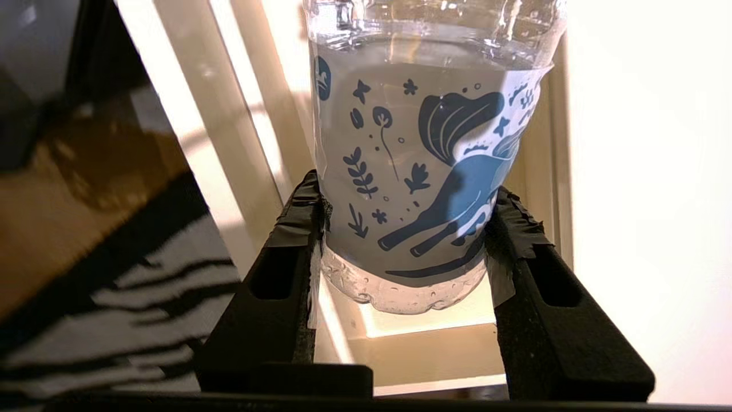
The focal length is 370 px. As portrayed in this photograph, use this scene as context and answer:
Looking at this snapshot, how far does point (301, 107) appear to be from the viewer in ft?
0.894

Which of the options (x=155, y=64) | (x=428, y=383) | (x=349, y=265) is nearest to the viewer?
(x=349, y=265)

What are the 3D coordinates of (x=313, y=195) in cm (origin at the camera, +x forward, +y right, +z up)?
(12.5, -1.8, 0.4)

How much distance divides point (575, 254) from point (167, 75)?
0.743 feet

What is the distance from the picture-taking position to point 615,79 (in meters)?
0.155

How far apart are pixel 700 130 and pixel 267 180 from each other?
23.5 cm

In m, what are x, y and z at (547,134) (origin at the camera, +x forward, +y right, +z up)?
(0.183, 0.089, 0.037)

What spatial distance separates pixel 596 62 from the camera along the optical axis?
0.501 feet

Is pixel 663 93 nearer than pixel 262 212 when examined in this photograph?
Yes

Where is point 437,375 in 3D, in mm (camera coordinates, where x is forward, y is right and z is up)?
(321, 61, -147)

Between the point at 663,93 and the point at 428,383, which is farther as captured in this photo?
the point at 428,383

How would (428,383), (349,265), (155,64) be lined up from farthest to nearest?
(428,383) → (155,64) → (349,265)

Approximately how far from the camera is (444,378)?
0.324 m

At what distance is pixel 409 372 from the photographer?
32.9 cm

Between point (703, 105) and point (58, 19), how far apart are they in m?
0.483

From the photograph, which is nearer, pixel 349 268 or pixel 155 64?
pixel 349 268

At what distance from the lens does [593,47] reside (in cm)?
15.1

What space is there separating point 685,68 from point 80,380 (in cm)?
116.1

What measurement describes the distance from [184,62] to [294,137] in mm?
96

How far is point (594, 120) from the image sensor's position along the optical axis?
162 mm

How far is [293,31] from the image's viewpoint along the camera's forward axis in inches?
9.87

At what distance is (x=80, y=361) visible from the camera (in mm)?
827

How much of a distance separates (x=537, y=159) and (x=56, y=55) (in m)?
0.440
